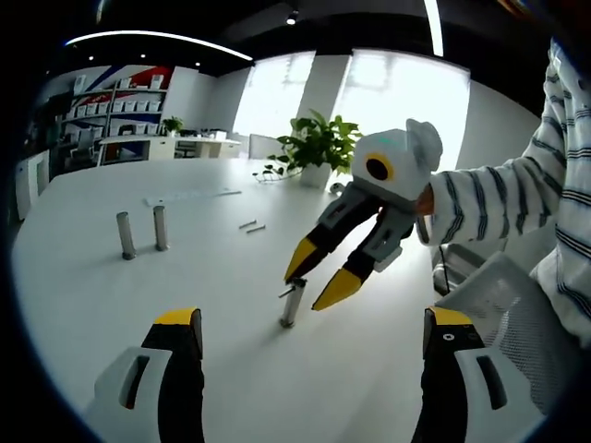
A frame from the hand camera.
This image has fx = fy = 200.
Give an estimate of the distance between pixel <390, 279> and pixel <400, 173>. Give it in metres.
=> Approximately 0.254 metres.
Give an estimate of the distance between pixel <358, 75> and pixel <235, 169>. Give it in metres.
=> Approximately 2.511 metres.
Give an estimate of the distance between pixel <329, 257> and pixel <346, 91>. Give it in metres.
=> Approximately 2.803 metres.
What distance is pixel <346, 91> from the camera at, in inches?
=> It's about 89.9 inches away.
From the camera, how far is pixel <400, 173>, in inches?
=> 5.8 inches.
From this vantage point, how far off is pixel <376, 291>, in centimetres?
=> Roughly 29.7 centimetres from the viewpoint.
